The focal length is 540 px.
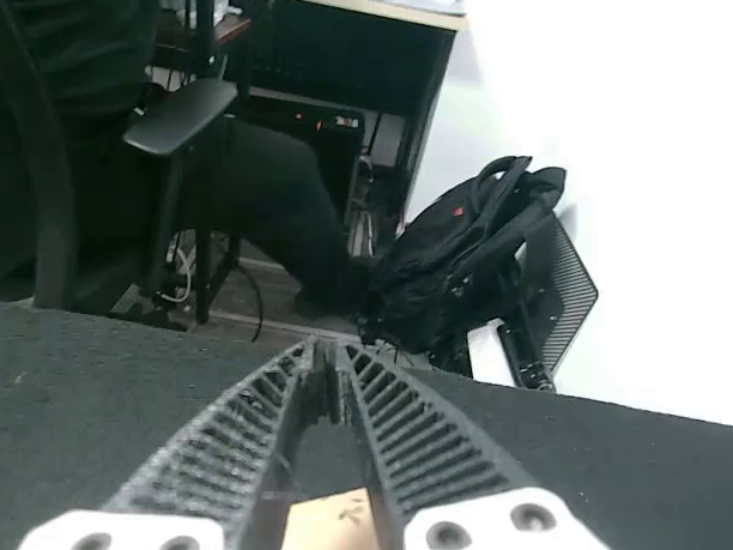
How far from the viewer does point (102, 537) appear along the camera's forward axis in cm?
7.3

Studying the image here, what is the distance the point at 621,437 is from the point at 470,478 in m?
0.184

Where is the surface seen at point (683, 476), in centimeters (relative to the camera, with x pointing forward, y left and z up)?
(23.3, -13.3, -8.5)

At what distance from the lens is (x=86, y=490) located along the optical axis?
0.633 ft

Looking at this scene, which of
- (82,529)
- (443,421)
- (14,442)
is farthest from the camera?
(14,442)

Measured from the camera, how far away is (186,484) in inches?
3.37

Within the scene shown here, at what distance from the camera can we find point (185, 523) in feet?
0.244

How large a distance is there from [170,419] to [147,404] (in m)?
0.013

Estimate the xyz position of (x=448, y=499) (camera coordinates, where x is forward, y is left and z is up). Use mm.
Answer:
(86, -13, -35)

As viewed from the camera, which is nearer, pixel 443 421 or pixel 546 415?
pixel 443 421

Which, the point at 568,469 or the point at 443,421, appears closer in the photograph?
the point at 443,421

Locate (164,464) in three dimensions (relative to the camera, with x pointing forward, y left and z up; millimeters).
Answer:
(88, 32, -30)

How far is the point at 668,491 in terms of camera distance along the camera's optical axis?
22.5 centimetres

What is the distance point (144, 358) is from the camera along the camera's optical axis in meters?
0.243

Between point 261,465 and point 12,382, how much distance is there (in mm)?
182

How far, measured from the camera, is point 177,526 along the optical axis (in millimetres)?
74

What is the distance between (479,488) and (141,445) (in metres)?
0.164

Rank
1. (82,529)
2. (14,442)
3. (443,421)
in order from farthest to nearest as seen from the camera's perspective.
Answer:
(14,442)
(443,421)
(82,529)

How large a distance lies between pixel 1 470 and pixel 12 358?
0.055 meters

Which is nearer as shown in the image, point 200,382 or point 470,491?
point 470,491

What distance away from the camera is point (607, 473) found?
0.226 metres

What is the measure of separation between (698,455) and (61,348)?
0.935 feet

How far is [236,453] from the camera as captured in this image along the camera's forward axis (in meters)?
0.092
